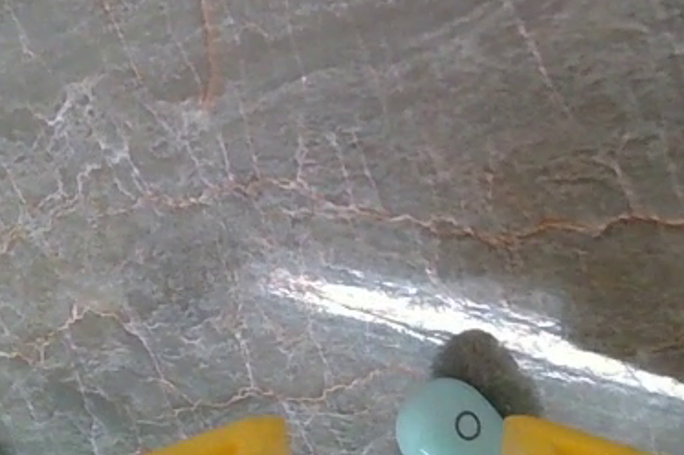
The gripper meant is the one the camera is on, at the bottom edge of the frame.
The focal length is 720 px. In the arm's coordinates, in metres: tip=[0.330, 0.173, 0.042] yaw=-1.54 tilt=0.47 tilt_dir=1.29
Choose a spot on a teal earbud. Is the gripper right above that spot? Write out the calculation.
Teal earbud: at (453, 444)
Spot straight below the gripper: (462, 357)
Gap right in the image ~ 0.003 m
Gap up in the image ~ -0.009 m
Image right, in the arm's axes = (cos(yaw), sin(yaw)) = (cos(-1.54), sin(-1.54)) = (0.031, -1.000)
Image up, in the arm's axes = (-sin(yaw), cos(yaw)) = (1.000, 0.031)
Move = gap right * image right + gap up * image up = 0.003 * (0.031, -1.000) + (-0.009) * (1.000, 0.031) = (-0.009, -0.003) m
New position = tip + move = (0.330, 0.173) + (-0.009, -0.003) = (0.321, 0.170) m
Distance to move = sqrt((-0.009)**2 + (-0.003)**2) = 0.009 m
Lined up (within 0.02 m)? 0.009 < 0.02, so yes
